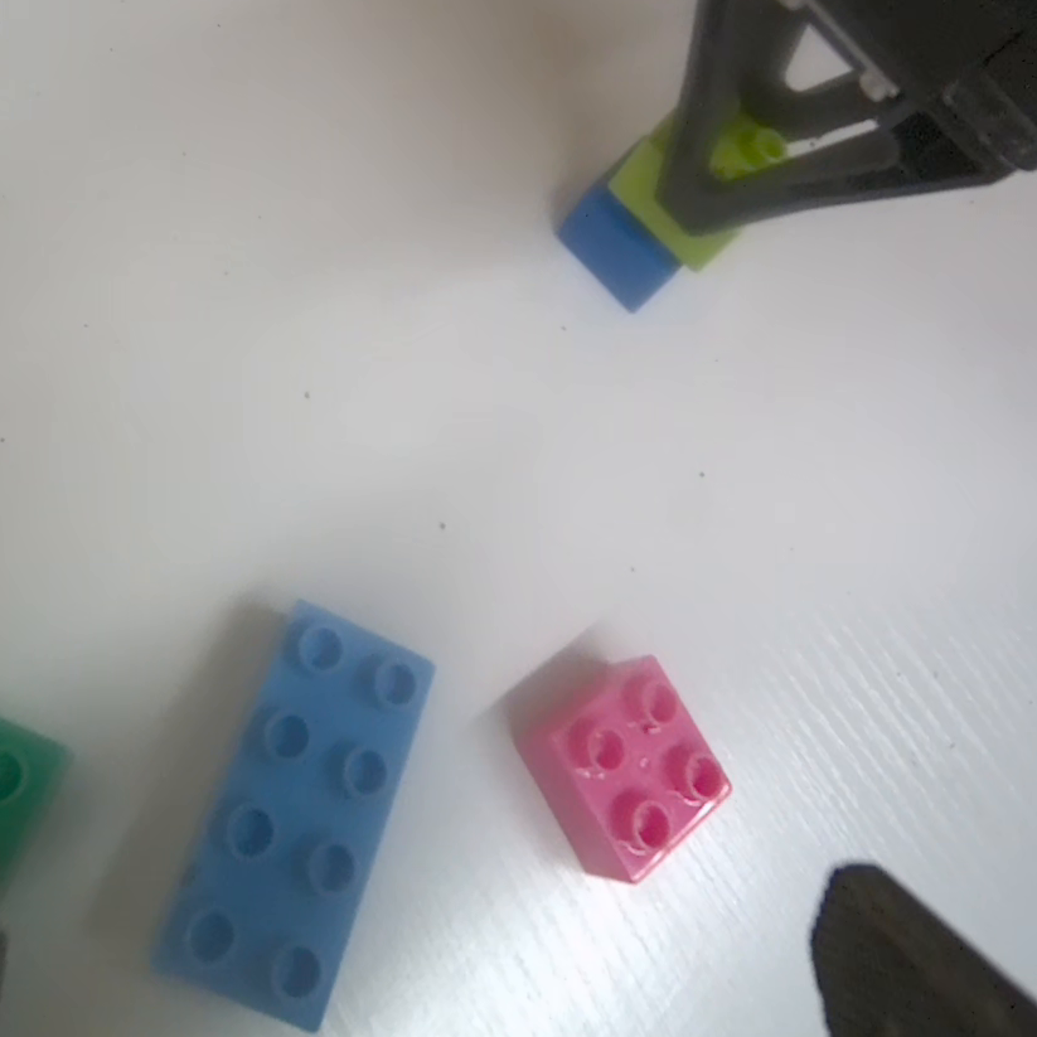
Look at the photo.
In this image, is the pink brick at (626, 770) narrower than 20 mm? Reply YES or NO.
NO
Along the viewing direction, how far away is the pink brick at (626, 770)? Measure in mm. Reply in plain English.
That's 176 mm.
